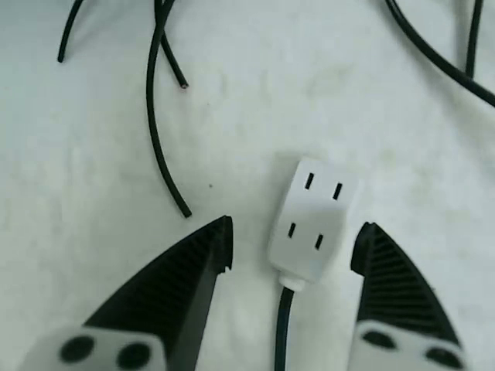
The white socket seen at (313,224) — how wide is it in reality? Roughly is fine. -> roughly 1 inch
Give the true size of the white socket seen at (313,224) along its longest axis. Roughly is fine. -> 2 inches.
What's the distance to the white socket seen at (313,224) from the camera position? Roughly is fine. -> The depth is 6 inches.
